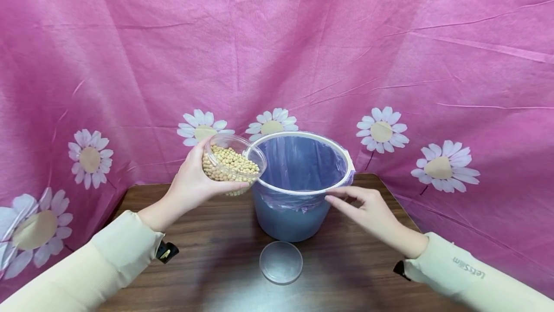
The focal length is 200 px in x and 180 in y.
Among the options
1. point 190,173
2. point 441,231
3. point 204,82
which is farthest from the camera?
point 441,231

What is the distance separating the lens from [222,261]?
543mm

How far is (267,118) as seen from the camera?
2.219 ft

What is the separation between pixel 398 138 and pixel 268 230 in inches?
20.52

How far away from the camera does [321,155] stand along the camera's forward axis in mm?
599

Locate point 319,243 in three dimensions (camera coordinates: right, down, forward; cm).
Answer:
(13.9, 28.4, 58.9)

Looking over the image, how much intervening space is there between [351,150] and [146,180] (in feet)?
2.667

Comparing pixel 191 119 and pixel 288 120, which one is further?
pixel 288 120

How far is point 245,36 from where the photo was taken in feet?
1.563

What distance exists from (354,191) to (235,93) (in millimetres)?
422

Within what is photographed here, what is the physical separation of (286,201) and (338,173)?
0.601 ft

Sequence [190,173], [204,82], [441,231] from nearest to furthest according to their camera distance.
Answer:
[190,173], [204,82], [441,231]

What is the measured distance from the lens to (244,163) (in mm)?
401

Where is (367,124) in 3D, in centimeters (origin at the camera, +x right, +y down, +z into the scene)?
(33.8, -12.4, 71.2)

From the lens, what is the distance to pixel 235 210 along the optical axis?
0.687m

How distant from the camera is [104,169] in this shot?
24.10 inches

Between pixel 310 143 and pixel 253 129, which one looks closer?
pixel 310 143

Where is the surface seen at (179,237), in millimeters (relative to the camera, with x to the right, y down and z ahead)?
(-281, 271, 601)

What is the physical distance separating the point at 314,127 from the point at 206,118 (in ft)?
1.173

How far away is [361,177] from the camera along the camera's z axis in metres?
0.839

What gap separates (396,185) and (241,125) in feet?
2.096

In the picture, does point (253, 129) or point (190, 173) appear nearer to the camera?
point (190, 173)

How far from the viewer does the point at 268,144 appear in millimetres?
582
